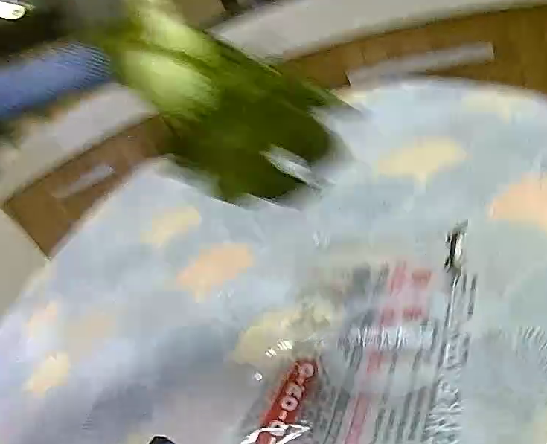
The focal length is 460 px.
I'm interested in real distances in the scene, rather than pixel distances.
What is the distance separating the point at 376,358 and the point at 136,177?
0.395m

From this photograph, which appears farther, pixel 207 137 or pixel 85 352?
pixel 85 352

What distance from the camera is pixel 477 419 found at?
0.136m

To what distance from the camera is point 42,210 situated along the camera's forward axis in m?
0.703

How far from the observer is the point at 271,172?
0.412 ft

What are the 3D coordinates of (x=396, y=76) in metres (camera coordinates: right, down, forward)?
(0.113, -0.147, 0.427)

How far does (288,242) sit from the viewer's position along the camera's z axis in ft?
0.903

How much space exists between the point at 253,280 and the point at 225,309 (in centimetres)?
2.4

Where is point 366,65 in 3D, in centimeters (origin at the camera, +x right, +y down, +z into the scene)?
(8.5, -16.1, 43.7)

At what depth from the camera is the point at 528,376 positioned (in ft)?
0.456

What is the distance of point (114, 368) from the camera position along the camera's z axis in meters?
0.257

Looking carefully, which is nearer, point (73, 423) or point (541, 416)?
point (541, 416)

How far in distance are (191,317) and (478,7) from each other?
1.163ft

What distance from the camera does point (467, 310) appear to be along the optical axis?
176 mm

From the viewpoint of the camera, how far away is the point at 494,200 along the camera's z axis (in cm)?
22.4

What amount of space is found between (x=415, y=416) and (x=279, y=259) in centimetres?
13.3

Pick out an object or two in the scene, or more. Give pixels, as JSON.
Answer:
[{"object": "clear plastic wrapper", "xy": [367, 389]}]

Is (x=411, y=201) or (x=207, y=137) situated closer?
(x=207, y=137)
